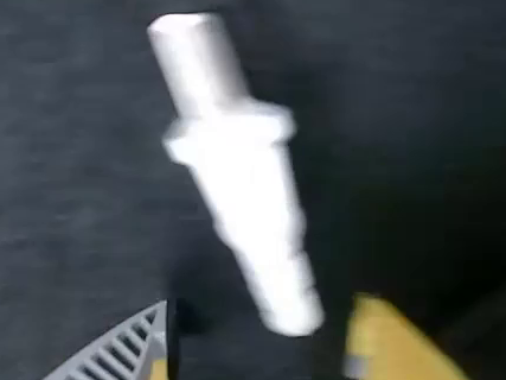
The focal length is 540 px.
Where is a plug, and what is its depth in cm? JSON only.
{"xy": [235, 170], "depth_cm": 10.3}
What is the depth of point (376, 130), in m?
0.100
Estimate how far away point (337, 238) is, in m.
0.112
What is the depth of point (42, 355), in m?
0.141
